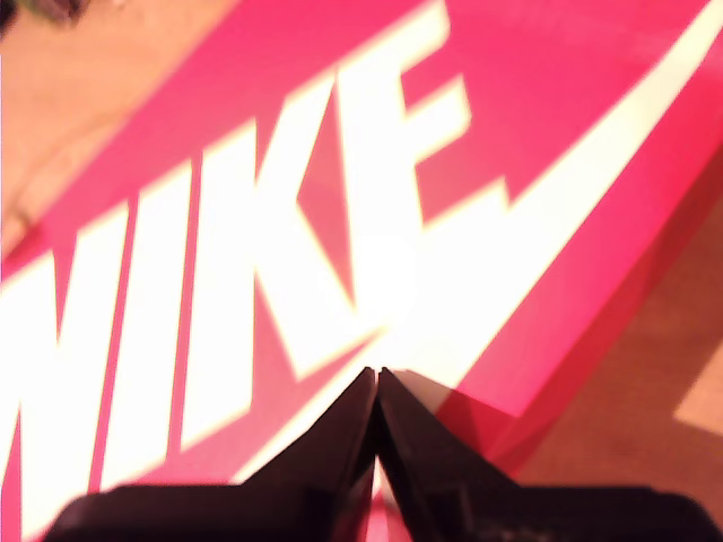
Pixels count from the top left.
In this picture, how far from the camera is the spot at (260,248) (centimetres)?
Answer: Roughly 18.9 cm
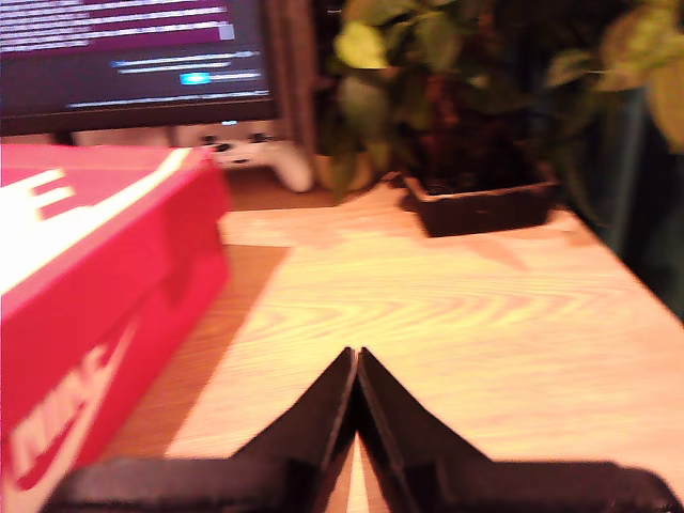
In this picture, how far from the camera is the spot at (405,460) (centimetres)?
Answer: Roughly 7.7 cm
